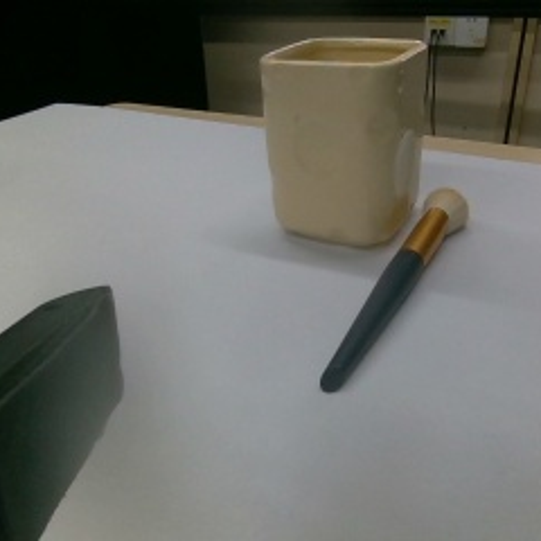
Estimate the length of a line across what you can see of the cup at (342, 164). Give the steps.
True span ≈ 13.3 cm
Edge pixels: (342, 39), (342, 242)
Span in pixels = 242 - 39 = 203 px
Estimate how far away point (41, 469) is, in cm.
6.8
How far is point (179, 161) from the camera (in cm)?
45.6
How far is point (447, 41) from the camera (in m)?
1.37
